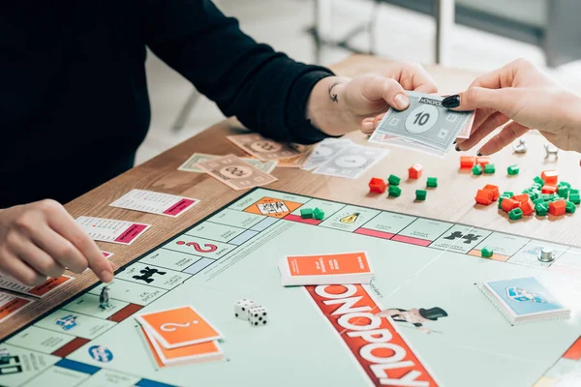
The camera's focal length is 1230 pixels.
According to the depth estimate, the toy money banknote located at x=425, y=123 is 1.212 meters from the camera.
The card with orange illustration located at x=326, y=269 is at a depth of 1.083 meters.
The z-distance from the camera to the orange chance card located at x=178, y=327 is 1.011 meters.
